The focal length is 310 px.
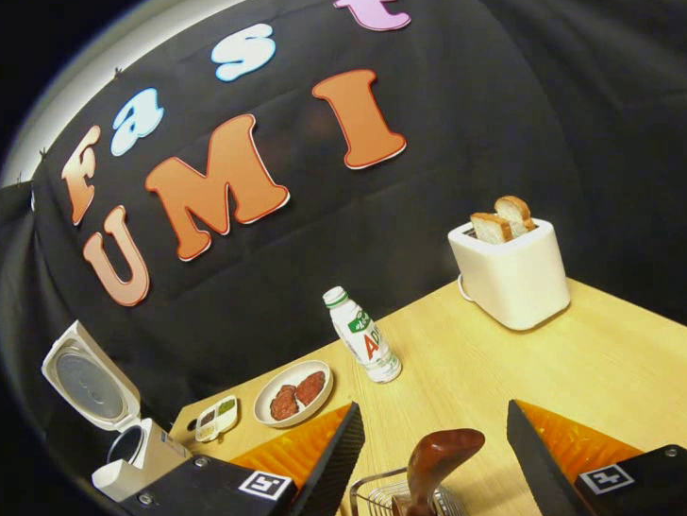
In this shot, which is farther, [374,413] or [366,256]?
[366,256]

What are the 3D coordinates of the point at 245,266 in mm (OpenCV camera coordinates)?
(-270, 21, 794)

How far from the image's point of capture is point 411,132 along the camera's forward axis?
707 millimetres

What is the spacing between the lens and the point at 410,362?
50.3cm

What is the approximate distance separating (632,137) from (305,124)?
2.680ft

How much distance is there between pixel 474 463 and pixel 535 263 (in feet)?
1.011

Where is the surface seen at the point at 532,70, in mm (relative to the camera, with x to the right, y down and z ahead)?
(487, -651, 587)

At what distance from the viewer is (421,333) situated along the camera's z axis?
58.0cm

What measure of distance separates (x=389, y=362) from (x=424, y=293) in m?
0.375

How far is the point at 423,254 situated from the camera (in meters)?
0.782

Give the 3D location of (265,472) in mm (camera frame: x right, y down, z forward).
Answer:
(-36, 84, 81)

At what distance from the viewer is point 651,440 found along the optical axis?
0.110 meters

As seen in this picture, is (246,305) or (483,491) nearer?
(483,491)

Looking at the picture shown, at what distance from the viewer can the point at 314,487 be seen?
0.238 feet

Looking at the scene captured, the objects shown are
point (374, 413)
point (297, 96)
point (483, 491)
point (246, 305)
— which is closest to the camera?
point (483, 491)

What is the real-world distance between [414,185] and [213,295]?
0.653 meters

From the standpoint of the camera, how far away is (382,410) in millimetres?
409

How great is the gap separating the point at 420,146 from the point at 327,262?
0.416 meters

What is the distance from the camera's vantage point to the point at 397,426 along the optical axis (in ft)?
1.179

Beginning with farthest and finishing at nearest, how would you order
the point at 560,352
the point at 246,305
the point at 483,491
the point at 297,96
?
the point at 246,305
the point at 297,96
the point at 560,352
the point at 483,491

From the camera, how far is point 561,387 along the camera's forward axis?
256 mm

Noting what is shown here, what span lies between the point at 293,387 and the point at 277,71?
89.8 cm

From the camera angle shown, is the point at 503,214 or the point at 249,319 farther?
the point at 249,319
